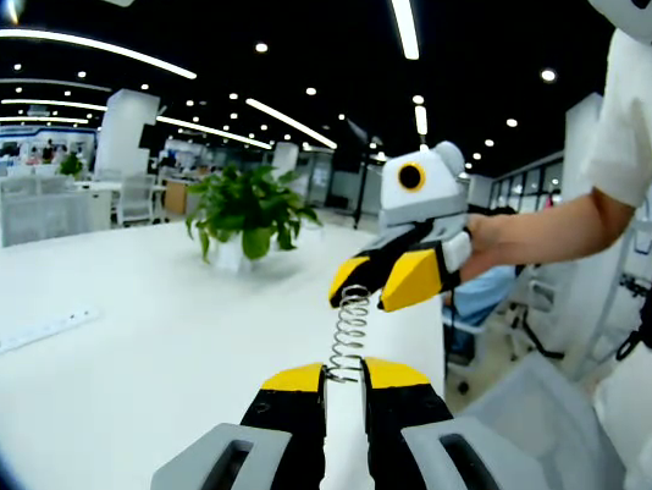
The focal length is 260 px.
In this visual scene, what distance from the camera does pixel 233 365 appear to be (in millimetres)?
341

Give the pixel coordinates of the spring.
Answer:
[352,330]

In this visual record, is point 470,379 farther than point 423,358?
Yes

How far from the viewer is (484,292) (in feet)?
3.009

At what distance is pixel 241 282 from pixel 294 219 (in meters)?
0.243

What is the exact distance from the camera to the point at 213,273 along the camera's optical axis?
2.157 ft

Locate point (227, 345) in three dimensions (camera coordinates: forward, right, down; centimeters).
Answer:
(38.5, -16.4, 16.5)

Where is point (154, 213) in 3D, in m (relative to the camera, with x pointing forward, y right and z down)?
(2.820, -2.235, -0.402)

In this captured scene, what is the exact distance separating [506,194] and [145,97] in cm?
830.5

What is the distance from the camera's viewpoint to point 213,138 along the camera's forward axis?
17.898ft

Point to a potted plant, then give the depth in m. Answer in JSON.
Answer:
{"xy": [243, 207], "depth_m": 0.613}

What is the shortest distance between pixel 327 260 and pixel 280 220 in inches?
13.43

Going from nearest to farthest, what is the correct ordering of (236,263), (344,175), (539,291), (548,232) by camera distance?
(548,232), (236,263), (539,291), (344,175)

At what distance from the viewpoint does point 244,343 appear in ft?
1.317

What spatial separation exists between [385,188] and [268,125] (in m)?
6.013

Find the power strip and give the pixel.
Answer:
[43,332]

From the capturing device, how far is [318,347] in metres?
0.433

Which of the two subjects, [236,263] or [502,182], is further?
[502,182]

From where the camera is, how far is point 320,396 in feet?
0.260

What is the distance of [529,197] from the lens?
3.904m
